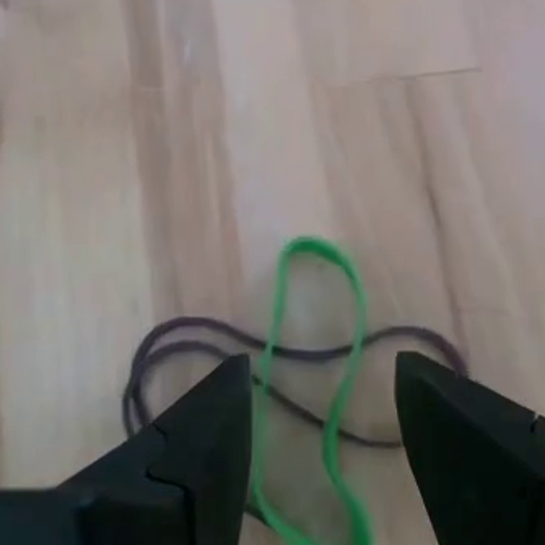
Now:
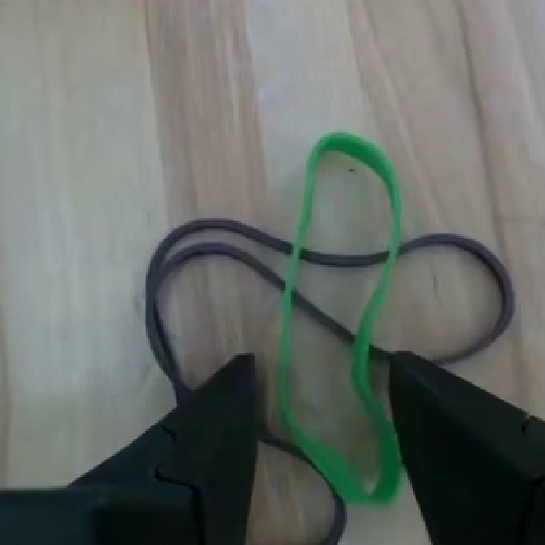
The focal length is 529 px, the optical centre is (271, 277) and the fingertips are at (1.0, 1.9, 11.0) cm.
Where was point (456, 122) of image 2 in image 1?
[414, 223]
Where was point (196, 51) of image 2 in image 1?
[179, 159]
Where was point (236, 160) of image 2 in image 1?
[216, 261]
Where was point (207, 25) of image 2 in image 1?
[190, 135]
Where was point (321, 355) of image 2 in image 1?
[291, 445]
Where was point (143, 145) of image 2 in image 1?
[131, 247]
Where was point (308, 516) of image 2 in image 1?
out of view
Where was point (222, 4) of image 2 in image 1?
[204, 117]
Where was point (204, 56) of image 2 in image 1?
[187, 164]
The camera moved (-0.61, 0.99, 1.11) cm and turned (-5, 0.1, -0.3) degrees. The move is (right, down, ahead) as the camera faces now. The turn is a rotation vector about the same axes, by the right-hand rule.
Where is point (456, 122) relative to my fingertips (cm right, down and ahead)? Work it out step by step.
In image 1: (414, 223)
Lens distortion: small
With the camera's turn undone = (414, 223) rotated by (5, -0.1, 0.3) degrees = (415, 177)
Parallax in y = 177 - 122 = 55 px
Pixels from centre = 177 - 277 = -100 px
Depth = (focal length · move down - pixels from centre · move ahead) / parallax = (529 · 0.99 - (-100) · 1.11) / 55 = (523.71 - (-111)) / 55 = 634.71 / 55 = 11.5 cm
Right of the camera = (x - centre x) · depth / focal length = (456 - 271) · 11.5 / 529 = 4.0 cm
Down from the camera = (y - centre y) · depth / focal length = (122 - 277) · 11.5 / 529 = -3.4 cm
Offset = (right, down, depth) - fingertips = (4.0, -3.4, 11.5) - (1.0, 1.9, 11.0) = (3.0, -5.3, 0.5) cm
Between the fingers? no
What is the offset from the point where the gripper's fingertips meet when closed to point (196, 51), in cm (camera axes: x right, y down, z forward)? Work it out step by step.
In image 1: (179, 159)
Lens distortion: small
With the camera's turn undone = (179, 159) rotated by (5, -0.1, 0.3) degrees = (177, 109)
Parallax in y = 109 - 51 = 58 px
Pixels from centre = 109 - 277 = -168 px
Depth = (focal length · move down - pixels from centre · move ahead) / parallax = (529 · 0.99 - (-168) · 1.11) / 58 = (523.71 - (-186.48)) / 58 = 710.19 / 58 = 12.2 cm
Right of the camera = (x - centre x) · depth / focal length = (196 - 271) · 12.2 / 529 = -1.7 cm
Down from the camera = (y - centre y) · depth / focal length = (51 - 277) · 12.2 / 529 = -5.2 cm
Offset = (right, down, depth) - fingertips = (-1.7, -5.2, 12.2) - (1.0, 1.9, 11.0) = (-2.7, -7.1, 1.2) cm
Between the fingers? no
